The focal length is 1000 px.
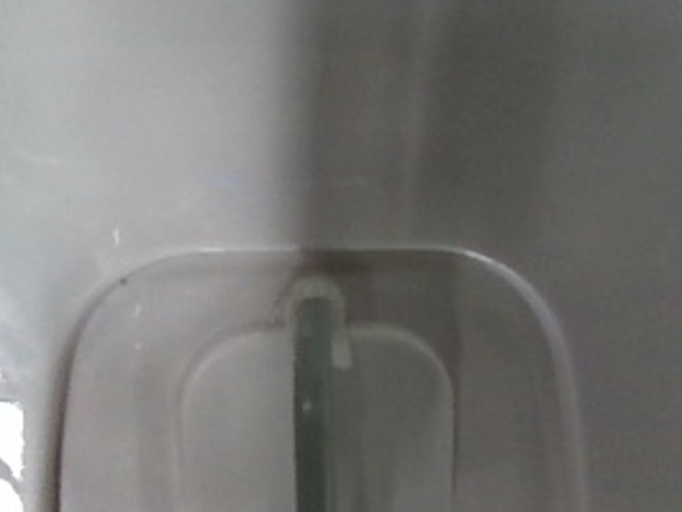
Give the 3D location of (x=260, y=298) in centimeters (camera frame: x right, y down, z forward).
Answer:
(-1.4, 0.8, 17.6)

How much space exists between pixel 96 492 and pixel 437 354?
6.7 centimetres

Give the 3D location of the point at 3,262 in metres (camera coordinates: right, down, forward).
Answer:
(-0.058, 0.001, 0.174)

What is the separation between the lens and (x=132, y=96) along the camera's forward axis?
17.2 cm

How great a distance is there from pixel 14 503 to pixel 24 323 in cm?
3.3

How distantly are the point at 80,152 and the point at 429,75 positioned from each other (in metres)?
0.061

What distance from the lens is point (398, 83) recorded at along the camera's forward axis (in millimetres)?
173

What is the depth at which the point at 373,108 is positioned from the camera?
6.83 inches

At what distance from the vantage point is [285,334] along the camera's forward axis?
17.5 cm

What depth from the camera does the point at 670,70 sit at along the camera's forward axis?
175mm

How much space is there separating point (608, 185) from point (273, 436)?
7.5 cm

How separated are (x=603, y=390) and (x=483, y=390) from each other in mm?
23

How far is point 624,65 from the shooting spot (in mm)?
174

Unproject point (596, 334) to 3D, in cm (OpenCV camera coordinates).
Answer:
(4.7, 1.5, 18.1)

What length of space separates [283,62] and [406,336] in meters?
0.052

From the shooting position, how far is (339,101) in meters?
0.173

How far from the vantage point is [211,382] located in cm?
17.6

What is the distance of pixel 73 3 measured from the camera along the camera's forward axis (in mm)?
170
